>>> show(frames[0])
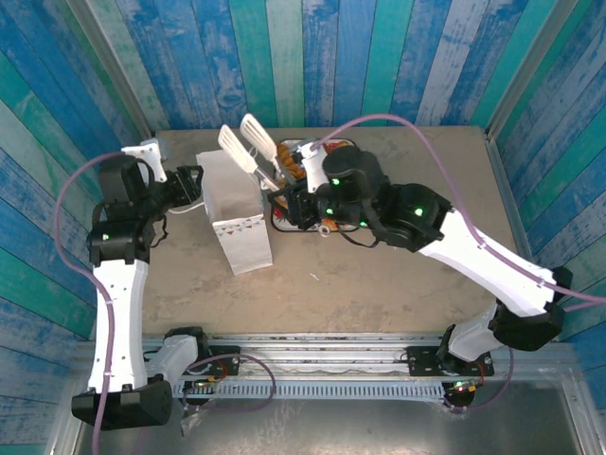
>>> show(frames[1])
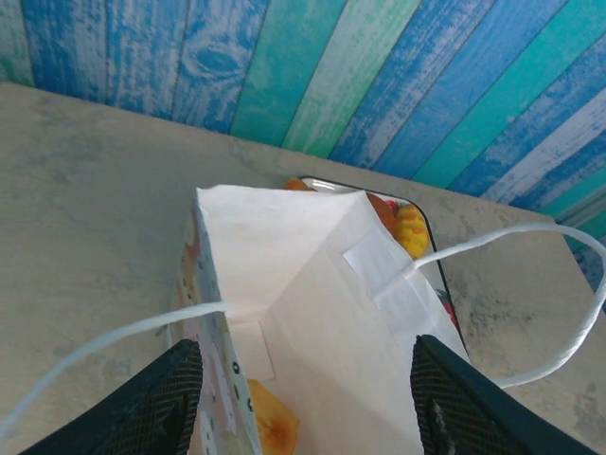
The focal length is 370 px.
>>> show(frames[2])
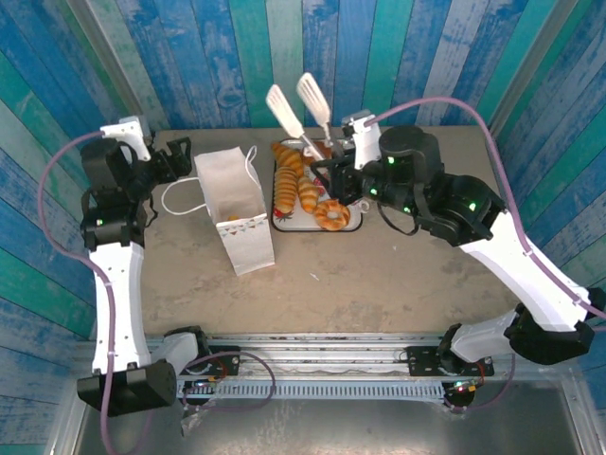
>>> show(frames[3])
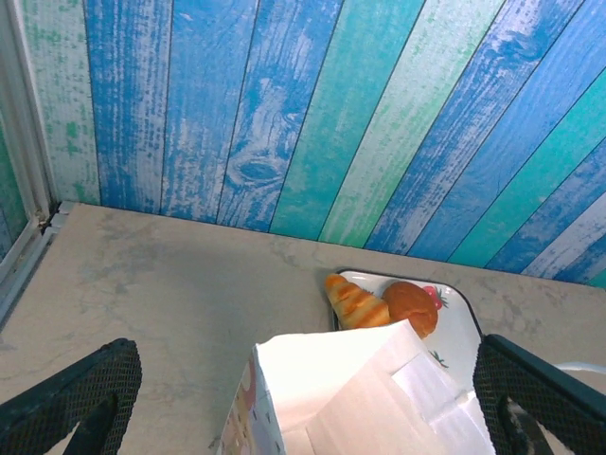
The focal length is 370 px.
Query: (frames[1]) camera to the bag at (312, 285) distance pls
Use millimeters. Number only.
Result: 324
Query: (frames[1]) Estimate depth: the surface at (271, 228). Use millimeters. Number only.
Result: 251
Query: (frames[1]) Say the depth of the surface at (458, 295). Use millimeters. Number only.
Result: 617
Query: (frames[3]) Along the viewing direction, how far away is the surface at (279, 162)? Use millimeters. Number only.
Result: 583
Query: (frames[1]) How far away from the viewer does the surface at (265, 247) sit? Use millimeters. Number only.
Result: 274
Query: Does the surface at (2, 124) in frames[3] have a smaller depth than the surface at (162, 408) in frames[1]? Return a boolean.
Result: False
